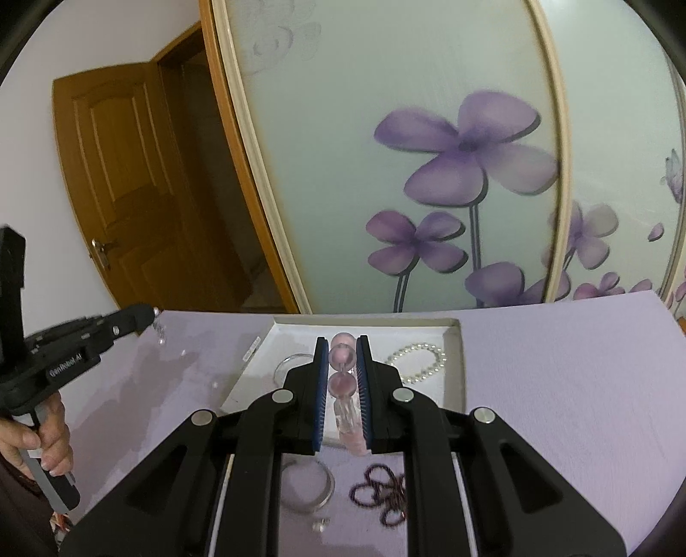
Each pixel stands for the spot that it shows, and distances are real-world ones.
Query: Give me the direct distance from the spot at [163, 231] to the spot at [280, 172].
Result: 42.6in
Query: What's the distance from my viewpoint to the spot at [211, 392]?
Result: 13.4in
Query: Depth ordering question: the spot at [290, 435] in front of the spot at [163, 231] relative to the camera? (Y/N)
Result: Y
